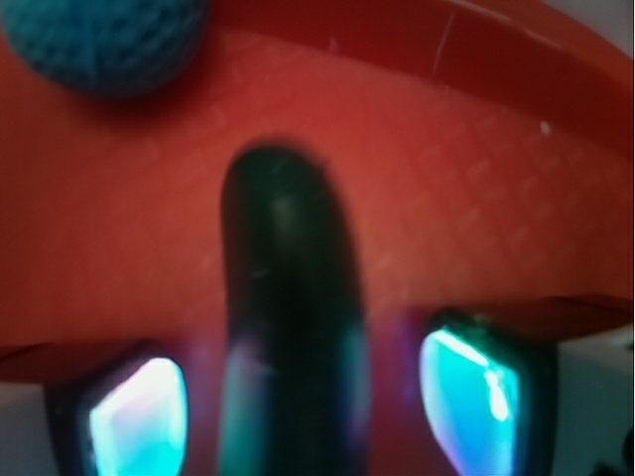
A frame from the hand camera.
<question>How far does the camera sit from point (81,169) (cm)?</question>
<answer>8.9</answer>
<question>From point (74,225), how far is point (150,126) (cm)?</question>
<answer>3.4</answer>
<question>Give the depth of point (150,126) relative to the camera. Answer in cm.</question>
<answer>9.0</answer>
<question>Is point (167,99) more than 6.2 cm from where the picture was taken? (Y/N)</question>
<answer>Y</answer>
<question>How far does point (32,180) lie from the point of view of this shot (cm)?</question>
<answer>8.7</answer>
